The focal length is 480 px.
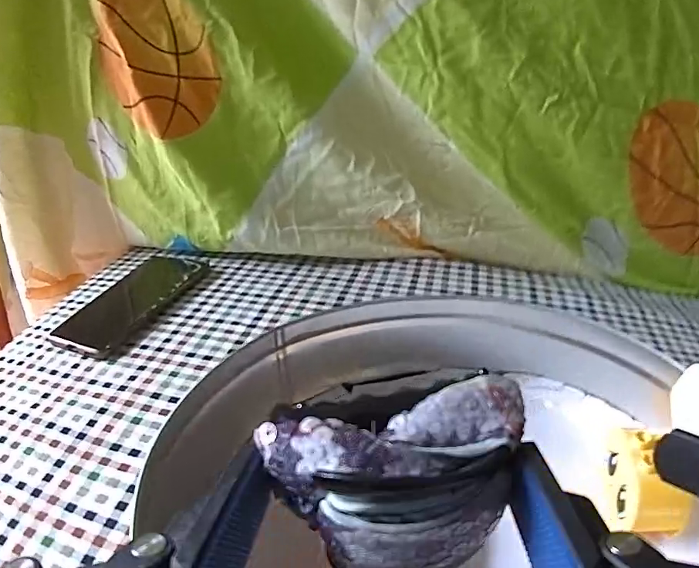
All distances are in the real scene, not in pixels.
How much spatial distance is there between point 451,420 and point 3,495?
0.250m

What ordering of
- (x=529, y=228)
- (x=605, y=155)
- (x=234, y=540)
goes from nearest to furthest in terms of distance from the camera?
1. (x=234, y=540)
2. (x=605, y=155)
3. (x=529, y=228)

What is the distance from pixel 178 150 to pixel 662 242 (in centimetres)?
48.1

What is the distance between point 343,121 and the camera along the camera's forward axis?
16.09 inches

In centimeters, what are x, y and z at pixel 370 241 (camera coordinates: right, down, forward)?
(2.0, -4.2, 45.9)

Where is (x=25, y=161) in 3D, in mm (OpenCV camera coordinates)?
(-360, -144, 423)

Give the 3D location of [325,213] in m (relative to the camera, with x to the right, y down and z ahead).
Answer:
(-0.023, -0.067, 0.445)

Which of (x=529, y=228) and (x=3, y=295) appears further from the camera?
(x=3, y=295)

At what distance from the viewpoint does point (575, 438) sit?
23.6cm

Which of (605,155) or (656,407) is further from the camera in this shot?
(605,155)

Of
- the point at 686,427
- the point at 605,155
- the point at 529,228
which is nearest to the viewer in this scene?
the point at 686,427

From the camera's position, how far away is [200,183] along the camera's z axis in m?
0.420

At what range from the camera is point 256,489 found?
0.326ft

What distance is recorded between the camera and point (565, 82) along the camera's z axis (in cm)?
34.6

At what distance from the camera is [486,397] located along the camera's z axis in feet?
0.363

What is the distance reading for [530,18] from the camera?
0.328 m

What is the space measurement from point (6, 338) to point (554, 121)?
70.5cm

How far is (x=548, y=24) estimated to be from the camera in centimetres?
32.6

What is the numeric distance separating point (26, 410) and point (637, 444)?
0.362 m

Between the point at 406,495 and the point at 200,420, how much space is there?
0.428ft

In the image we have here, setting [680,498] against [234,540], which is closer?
[234,540]

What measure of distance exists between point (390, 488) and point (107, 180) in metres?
0.471

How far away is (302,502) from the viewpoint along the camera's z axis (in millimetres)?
98
